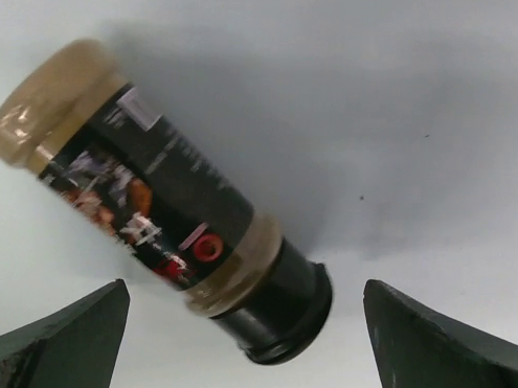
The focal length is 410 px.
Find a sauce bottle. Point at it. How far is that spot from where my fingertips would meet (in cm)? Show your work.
Where the fingertips would meet: pixel (243, 288), depth ~ 14.9 cm
Sauce bottle: pixel (81, 127), depth ~ 10.5 cm
Forward = object depth - fingertip depth = 10.5 - 14.9 = -4.4 cm
Right of the fingertips ~ -4.1 cm
Down from the fingertips ~ -4.7 cm
Straight-line distance = sqrt(forward**2 + right**2 + down**2) = sqrt((-4.4)**2 + (-4.1)**2 + (-4.7)**2) = 7.6 cm
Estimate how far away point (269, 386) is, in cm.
19.2
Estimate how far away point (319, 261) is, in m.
0.17
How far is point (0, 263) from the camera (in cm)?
15.5
